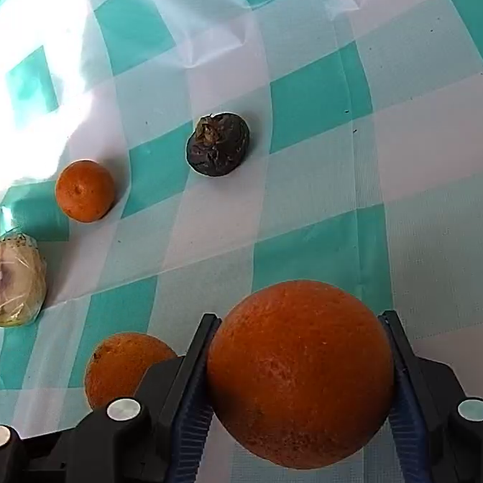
If the image's left-right axis were kept as is, which side of the orange seen at (x=300, y=369) would the dark round fruit seen at (x=216, y=148) be on: left or right? Left
A gripper sweeps horizontally across the image from the right edge to the left edge. Which does it pass first, the dark round fruit seen at (x=216, y=148) or the orange seen at (x=300, y=369)? The orange
In a Cartesian frame with y pointing up over the image, would subtracting the y of the orange seen at (x=300, y=369) from the y of the dark round fruit seen at (x=216, y=148) give a negative or positive number? Positive
If someone denied that the orange seen at (x=300, y=369) is farther from the camera than the dark round fruit seen at (x=216, y=148), would they be wrong or right? Right
